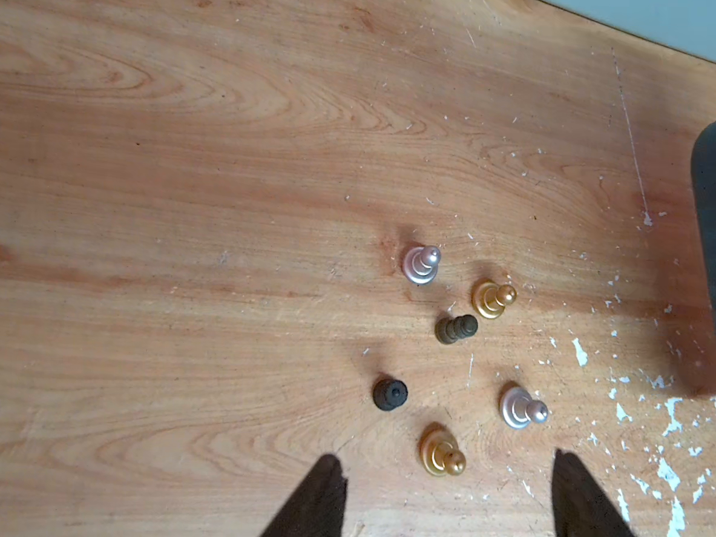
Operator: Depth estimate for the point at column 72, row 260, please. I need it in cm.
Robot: The depth is 26.5 cm.
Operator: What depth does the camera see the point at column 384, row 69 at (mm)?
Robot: Depth: 316 mm.
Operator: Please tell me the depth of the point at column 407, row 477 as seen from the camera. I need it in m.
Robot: Its depth is about 0.263 m.
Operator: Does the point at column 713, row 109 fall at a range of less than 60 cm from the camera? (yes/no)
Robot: yes
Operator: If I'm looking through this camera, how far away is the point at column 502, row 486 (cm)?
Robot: I'd say 26.7 cm.
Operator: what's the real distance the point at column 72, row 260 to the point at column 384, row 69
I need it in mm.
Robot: It's about 232 mm.
